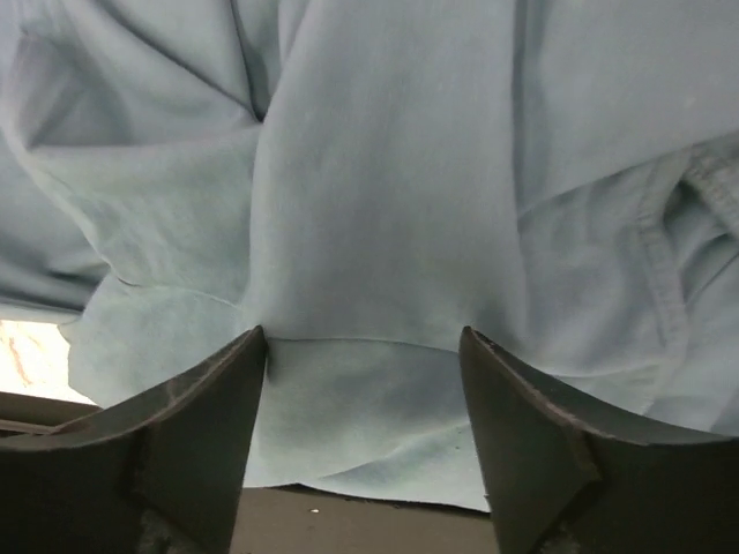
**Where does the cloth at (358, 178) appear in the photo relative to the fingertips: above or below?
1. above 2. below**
1

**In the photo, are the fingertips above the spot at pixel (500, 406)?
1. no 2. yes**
2

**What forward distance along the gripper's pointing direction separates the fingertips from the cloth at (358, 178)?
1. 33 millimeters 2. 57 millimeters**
1

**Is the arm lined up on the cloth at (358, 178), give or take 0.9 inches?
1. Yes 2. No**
2

